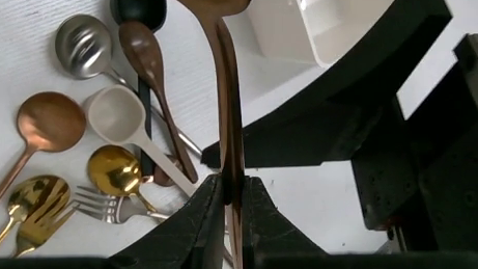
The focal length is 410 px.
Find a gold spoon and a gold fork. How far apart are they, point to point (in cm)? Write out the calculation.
Gold spoon: pixel (113, 167), depth ≈ 34.9 cm
Gold fork: pixel (34, 232), depth ≈ 32.2 cm
Offset across the image ≈ 7.4 cm
Depth offset = 34.9 - 32.2 = 2.7 cm
Distance = √(offset across the image² + depth offset²) = √(7.4² + 2.7²) = 7.9 cm
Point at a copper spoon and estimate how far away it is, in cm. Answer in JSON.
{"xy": [51, 118], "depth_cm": 31.1}
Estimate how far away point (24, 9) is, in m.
0.306
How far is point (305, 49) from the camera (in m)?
0.359
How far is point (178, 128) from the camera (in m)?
0.386
